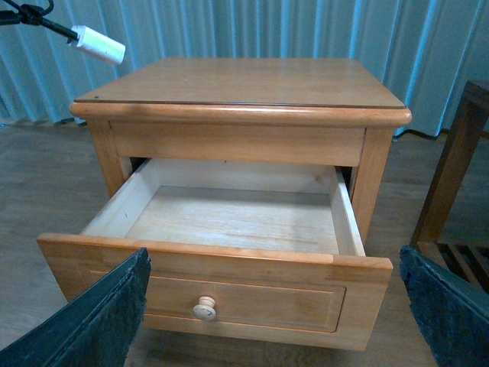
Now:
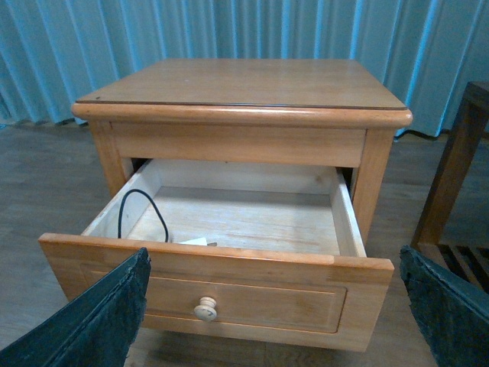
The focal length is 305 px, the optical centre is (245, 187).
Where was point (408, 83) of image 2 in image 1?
[407, 83]
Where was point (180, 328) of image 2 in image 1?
[179, 327]
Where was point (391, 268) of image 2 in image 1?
[390, 267]
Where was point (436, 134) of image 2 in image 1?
[436, 134]
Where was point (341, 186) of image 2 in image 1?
[341, 186]
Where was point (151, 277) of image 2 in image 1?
[151, 277]
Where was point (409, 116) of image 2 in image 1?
[408, 115]
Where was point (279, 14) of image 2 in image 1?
[278, 13]
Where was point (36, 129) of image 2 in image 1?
[35, 129]
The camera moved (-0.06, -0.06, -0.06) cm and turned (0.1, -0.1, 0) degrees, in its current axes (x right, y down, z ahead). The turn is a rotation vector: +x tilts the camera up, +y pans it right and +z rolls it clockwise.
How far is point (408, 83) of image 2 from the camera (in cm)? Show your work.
Match in image 1: (407, 83)
Lens distortion: small
Without the rotation = (407, 83) rotated by (-0.1, 0.1, 0) degrees = (408, 83)
Parallax in x = 408 - 408 = 0 px, too small to triangulate
Depth ≈ 138.7 cm
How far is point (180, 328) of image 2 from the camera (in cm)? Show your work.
Match in image 1: (179, 327)
Lens distortion: small
Without the rotation = (179, 327) rotated by (-0.1, 0.1, 0) degrees = (180, 328)
Parallax in x = 180 - 180 = 0 px, too small to triangulate
Depth ≈ 38.1 cm
